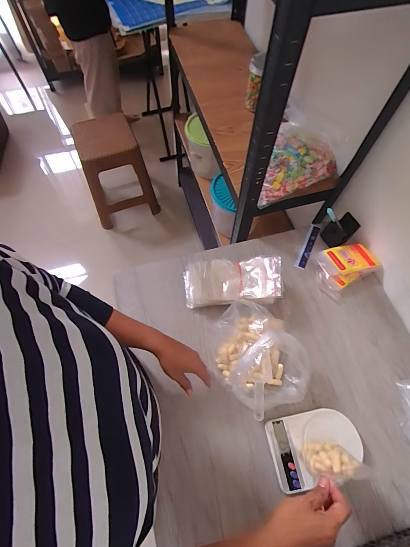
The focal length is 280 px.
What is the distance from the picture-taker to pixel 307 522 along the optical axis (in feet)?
1.25

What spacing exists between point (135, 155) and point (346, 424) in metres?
1.29

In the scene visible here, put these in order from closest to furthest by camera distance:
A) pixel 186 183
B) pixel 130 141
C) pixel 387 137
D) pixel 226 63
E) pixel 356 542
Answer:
1. pixel 356 542
2. pixel 387 137
3. pixel 226 63
4. pixel 130 141
5. pixel 186 183

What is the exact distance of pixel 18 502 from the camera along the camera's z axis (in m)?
0.19

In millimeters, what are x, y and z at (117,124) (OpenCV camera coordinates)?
(-404, -682, 1299)

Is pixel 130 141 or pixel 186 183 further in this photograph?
pixel 186 183

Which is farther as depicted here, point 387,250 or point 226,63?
point 226,63

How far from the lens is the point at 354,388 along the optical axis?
25.42 inches

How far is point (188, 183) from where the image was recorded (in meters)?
1.74

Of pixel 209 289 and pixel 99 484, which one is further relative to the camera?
pixel 209 289

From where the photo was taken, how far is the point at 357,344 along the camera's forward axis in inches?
27.24

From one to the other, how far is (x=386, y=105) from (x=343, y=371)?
1.922 ft

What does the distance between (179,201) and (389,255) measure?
123.3 centimetres

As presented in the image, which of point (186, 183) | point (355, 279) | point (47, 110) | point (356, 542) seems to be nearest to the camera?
point (356, 542)

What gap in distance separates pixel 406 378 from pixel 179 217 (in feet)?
4.60

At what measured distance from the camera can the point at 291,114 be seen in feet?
2.10

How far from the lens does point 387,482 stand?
0.57 m

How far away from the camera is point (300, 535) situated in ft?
1.22

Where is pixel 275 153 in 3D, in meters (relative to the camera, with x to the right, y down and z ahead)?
(0.172, -0.294, 0.690)

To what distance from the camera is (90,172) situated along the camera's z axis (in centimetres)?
131.5

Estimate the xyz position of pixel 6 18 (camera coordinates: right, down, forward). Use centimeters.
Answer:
(-111.4, -143.4, 158.9)

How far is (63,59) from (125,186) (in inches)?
34.78

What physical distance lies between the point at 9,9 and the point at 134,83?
0.71 meters
